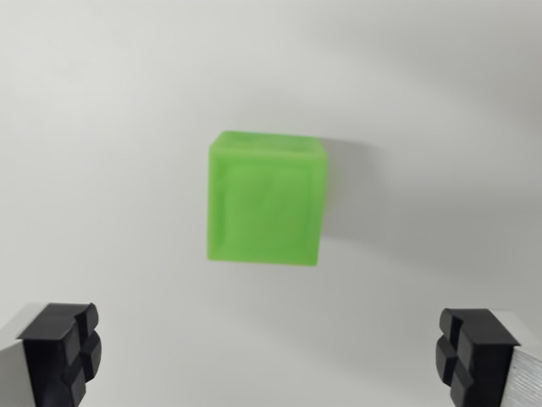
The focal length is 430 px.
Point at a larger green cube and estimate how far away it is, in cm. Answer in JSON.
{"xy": [266, 177], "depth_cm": 19.0}
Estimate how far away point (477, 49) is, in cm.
22.4
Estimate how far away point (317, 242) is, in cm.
19.8
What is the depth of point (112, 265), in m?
0.259
